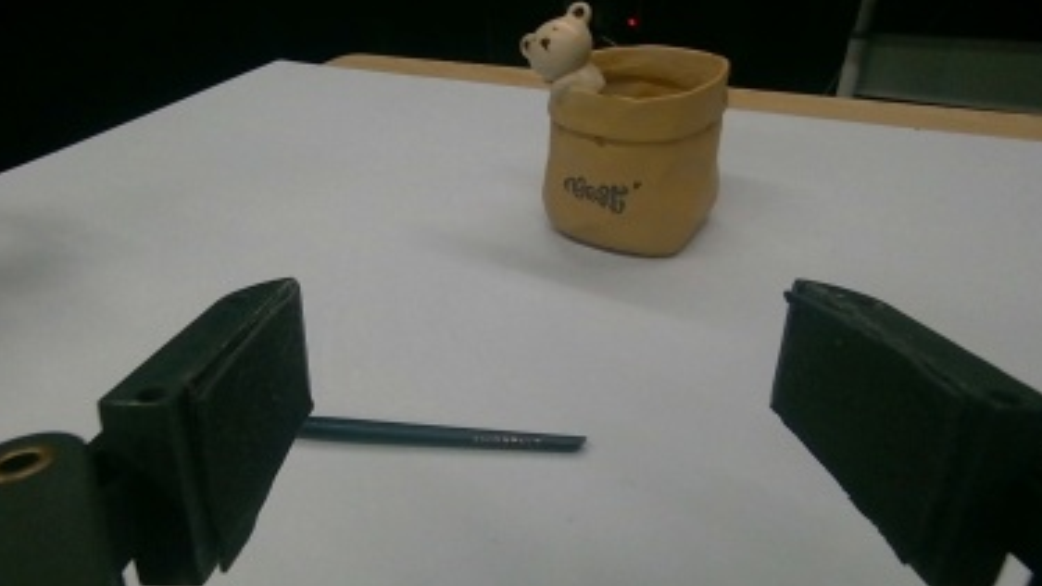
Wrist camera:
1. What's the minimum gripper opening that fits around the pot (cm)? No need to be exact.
7
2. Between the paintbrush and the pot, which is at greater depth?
pot
